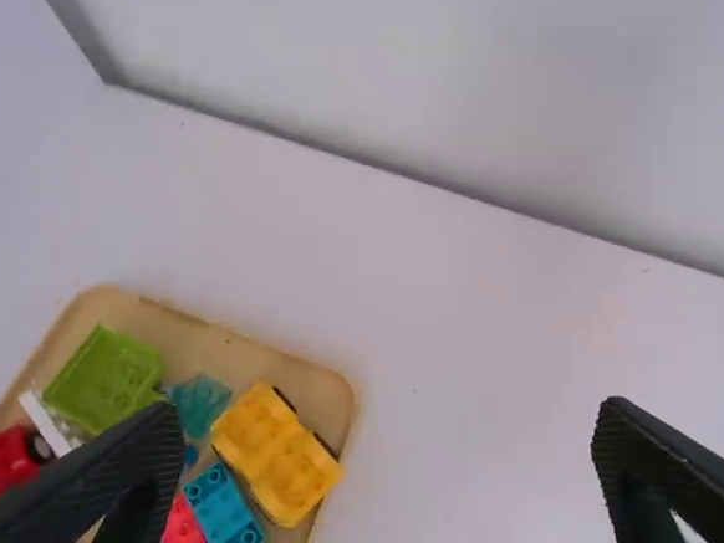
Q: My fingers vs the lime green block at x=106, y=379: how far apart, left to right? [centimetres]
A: left: 21.1 centimetres
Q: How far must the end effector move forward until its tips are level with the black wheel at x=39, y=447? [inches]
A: 7.3 inches
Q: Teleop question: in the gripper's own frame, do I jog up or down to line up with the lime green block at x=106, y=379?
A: down
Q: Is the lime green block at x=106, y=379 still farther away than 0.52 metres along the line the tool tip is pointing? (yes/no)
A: no
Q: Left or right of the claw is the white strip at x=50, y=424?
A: left
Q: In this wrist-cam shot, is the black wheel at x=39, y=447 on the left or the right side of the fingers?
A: left
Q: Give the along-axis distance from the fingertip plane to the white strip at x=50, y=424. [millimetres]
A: 188 millimetres
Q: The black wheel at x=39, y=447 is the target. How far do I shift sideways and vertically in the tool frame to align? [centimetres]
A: left: 26.0 centimetres / down: 21.7 centimetres
